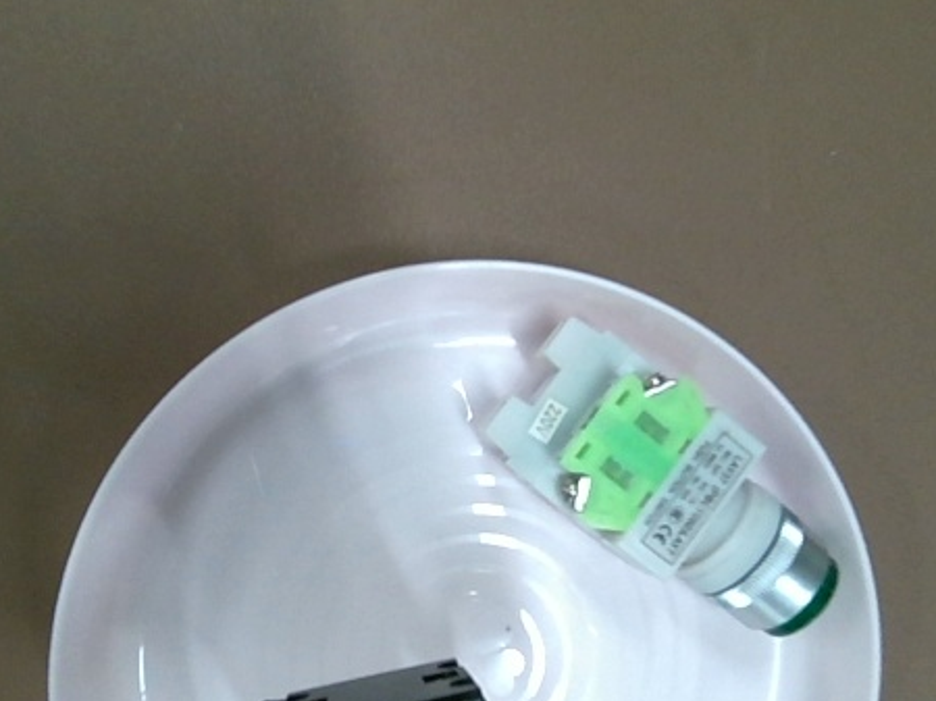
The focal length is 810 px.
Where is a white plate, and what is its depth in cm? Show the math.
Pixel: (308, 521)
Opposite edges: (74, 550), (867, 557)
Apparent size = √((867 − 74)² + (557 − 550)²) = 793 px
Real size ≈ 17.4 cm
Distance from the camera = focal length × real size / apparent size = 810 × 17.4 / 793 = 17.8 cm
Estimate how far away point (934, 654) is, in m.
0.209
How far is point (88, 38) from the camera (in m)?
0.177
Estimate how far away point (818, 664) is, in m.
0.194
